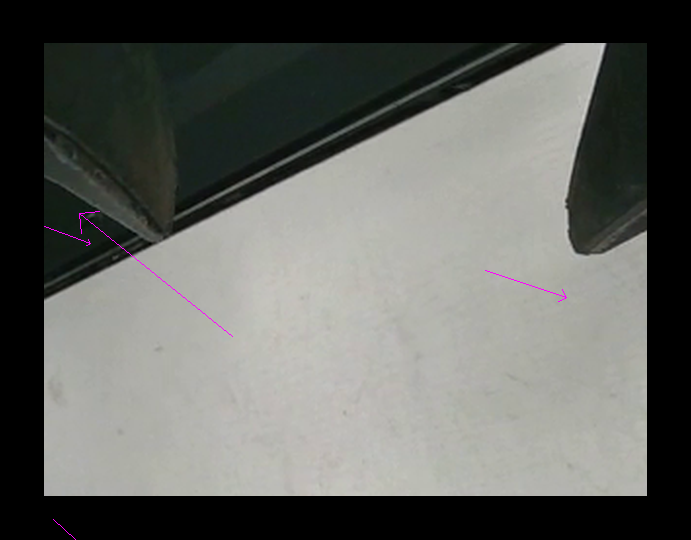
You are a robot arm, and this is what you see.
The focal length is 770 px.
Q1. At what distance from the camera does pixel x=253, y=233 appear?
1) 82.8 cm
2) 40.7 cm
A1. 2

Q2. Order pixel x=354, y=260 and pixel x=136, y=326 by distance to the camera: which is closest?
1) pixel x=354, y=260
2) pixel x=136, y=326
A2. 1

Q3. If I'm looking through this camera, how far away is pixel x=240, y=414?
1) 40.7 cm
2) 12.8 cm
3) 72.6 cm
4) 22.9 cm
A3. 1

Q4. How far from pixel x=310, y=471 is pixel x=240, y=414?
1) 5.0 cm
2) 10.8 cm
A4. 1

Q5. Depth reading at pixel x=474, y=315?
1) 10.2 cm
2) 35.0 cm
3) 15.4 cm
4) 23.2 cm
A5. 2

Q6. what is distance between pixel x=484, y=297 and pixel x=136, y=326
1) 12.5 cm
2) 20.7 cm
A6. 2

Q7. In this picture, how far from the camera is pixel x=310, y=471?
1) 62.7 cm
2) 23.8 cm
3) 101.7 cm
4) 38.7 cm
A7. 4

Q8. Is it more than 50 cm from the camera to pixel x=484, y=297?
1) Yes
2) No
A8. 2

